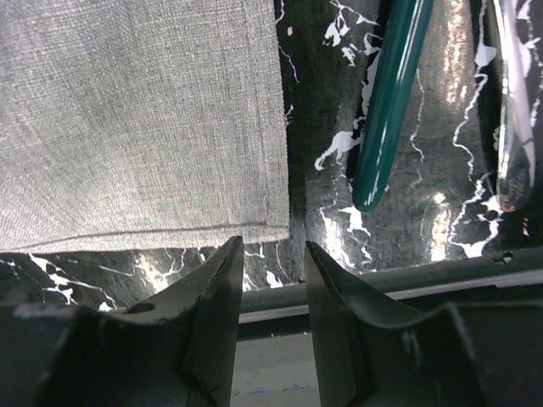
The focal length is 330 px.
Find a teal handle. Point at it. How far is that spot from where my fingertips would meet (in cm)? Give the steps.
Where the fingertips would meet: pixel (270, 250), depth ≈ 14.9 cm
Teal handle: pixel (410, 14), depth ≈ 10.0 cm
Ahead = object depth - fingertip depth = 10.0 - 14.9 = -4.9 cm
Right of the fingertips ≈ 4.3 cm
Down from the fingertips ≈ -7.8 cm
Distance = sqrt(ahead^2 + right^2 + down^2) = sqrt((-4.9)^2 + 4.3^2 + (-7.8)^2) = 10.2 cm
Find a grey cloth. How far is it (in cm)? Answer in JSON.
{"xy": [144, 139], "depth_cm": 13.2}
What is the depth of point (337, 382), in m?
0.073
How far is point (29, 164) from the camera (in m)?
0.138
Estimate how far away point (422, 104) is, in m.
0.126
